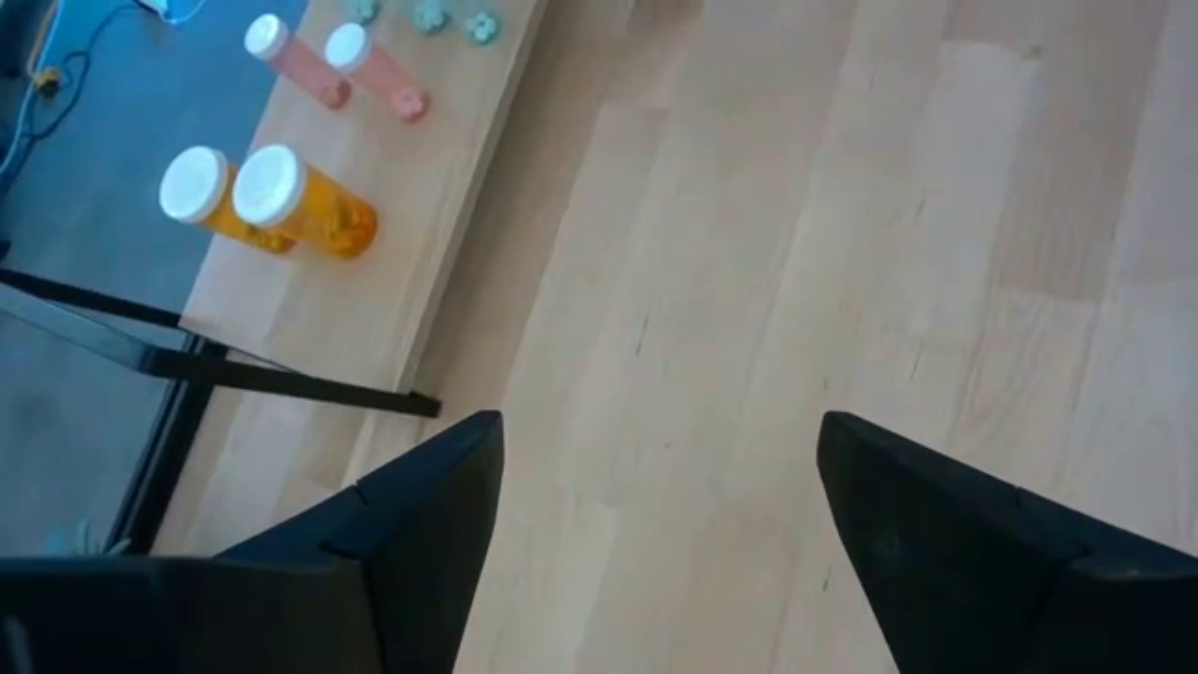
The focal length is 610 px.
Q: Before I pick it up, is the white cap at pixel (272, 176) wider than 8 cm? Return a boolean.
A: False
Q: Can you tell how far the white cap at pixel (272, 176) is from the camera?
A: It's about 31.6 cm away.
